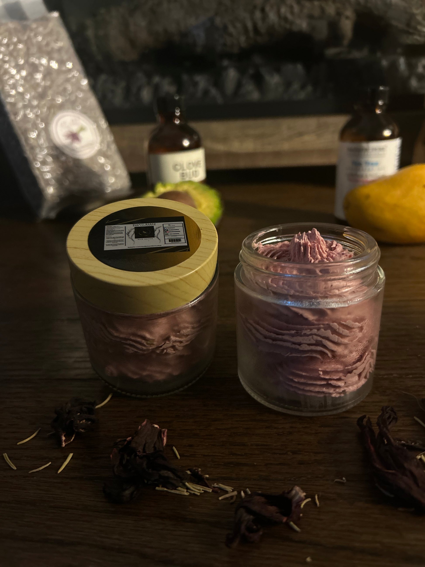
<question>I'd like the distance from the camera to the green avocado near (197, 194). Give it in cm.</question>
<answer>48.8 cm.</answer>
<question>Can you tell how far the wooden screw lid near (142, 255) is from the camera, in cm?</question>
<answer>27.1 cm.</answer>
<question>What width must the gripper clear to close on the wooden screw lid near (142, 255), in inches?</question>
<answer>2.5 in.</answer>
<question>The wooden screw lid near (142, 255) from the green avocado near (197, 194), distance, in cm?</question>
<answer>22.5 cm.</answer>
